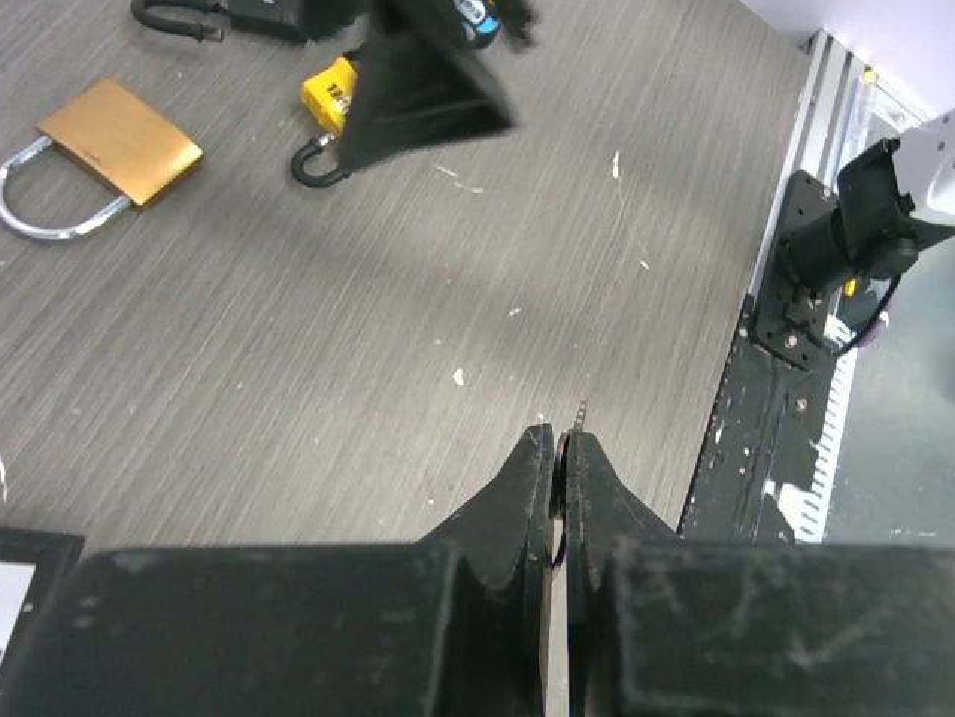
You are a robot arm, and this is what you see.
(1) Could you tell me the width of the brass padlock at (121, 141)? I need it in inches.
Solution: 2.5
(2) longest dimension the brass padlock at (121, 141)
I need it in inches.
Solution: 3.9
